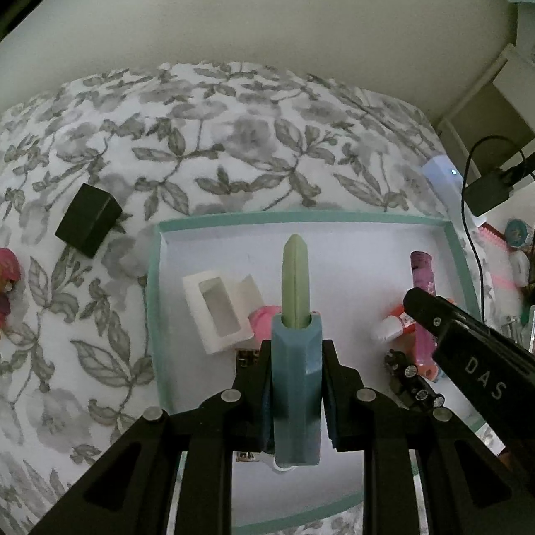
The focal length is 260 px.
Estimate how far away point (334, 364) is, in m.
0.094
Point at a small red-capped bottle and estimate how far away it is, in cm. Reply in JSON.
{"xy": [393, 327], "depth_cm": 18.7}
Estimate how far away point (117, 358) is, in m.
0.144
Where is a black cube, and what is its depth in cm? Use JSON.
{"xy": [88, 219], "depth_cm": 14.0}
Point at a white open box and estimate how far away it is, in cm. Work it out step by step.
Pixel: (213, 313)
Edge pixels: (211, 270), (240, 341)
Span in the image = sqrt((240 - 211)^2 + (341 - 270)^2) = 77 px
Actual span: about 4.7 cm
Distance from the camera = focal length * actual span / span in the image = 260 * 4.7 / 77 = 15.9 cm
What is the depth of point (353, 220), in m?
0.205
